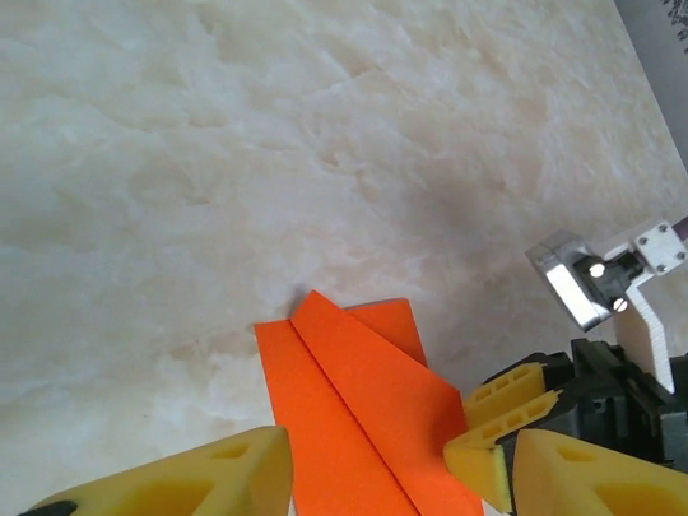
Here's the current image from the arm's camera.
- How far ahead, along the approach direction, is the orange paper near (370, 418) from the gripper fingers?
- Something like 12.7 centimeters.
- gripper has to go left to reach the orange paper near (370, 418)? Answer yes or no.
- yes
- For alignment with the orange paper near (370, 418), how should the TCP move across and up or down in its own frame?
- It's 1.7 centimeters to the left and 10.8 centimeters down.
